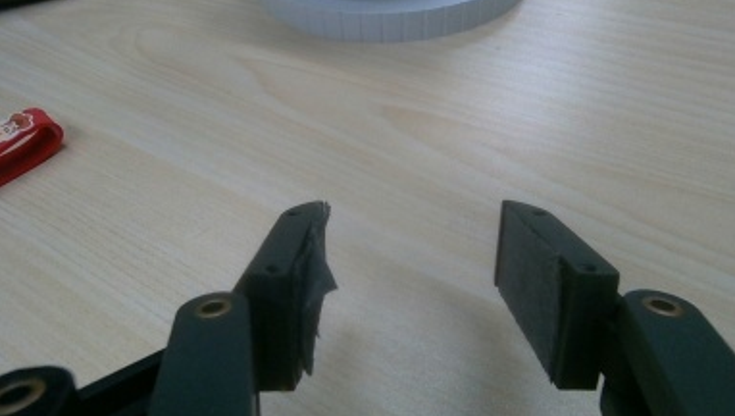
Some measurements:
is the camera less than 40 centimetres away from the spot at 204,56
Yes
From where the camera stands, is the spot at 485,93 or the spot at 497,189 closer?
spot at 497,189
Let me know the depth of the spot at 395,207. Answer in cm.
14.1
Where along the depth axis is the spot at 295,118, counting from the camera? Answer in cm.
17.5
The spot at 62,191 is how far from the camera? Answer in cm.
15.9
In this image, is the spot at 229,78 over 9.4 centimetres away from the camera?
Yes
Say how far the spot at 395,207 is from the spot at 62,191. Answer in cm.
12.6
